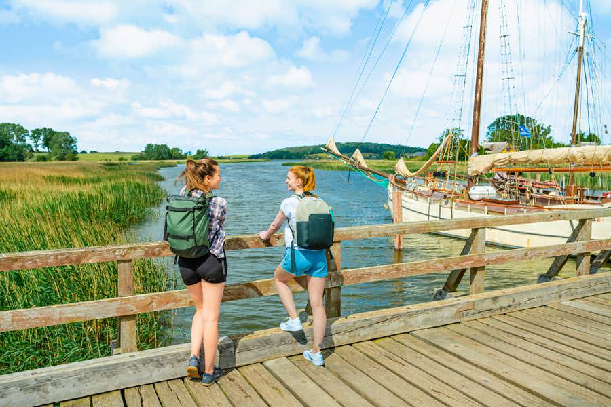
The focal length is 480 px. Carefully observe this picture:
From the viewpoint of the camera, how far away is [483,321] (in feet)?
16.4

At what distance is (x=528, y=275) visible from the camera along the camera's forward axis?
1432 centimetres

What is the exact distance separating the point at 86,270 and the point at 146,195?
1920cm

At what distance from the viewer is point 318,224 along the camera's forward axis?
11.7ft

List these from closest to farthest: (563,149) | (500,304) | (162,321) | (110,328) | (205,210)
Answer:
(205,210) < (500,304) < (110,328) < (162,321) < (563,149)

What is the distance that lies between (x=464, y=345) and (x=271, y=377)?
1811 millimetres

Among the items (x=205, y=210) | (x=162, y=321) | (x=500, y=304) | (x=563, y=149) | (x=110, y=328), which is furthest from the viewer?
(x=563, y=149)

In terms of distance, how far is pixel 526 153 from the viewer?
752 inches

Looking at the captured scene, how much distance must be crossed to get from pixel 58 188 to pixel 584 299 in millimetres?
19670

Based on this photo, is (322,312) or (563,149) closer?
(322,312)

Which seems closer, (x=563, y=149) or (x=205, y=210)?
(x=205, y=210)

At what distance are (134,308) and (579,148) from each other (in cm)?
1756

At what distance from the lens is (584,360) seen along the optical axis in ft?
13.3

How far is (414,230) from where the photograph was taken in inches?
189

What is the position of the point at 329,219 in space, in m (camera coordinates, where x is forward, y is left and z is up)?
(3.59, -0.18, -0.12)

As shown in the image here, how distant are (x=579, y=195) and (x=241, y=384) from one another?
19.4m

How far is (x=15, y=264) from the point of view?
133 inches

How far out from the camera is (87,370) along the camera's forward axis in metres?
3.38

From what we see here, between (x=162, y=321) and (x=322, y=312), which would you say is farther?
(x=162, y=321)

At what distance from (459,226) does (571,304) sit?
189cm

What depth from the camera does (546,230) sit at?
59.0 ft

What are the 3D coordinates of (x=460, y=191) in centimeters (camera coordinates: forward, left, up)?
(2406, -777, 59)

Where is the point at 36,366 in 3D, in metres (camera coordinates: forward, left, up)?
(5.83, 3.26, -1.98)
